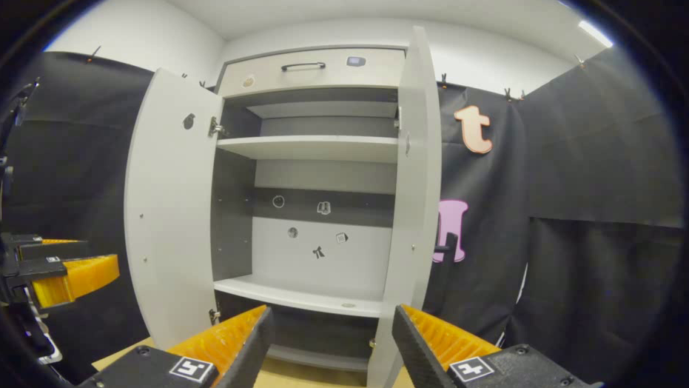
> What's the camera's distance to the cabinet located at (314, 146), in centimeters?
The depth is 57.5 cm.
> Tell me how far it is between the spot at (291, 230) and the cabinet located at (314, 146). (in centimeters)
That's roughly 39.2 cm.
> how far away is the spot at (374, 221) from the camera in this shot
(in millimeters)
786 mm from the camera.
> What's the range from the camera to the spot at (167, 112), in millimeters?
Close to 370 mm.
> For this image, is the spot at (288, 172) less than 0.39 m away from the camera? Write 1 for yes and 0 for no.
0
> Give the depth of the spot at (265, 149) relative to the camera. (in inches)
24.6 in or so.
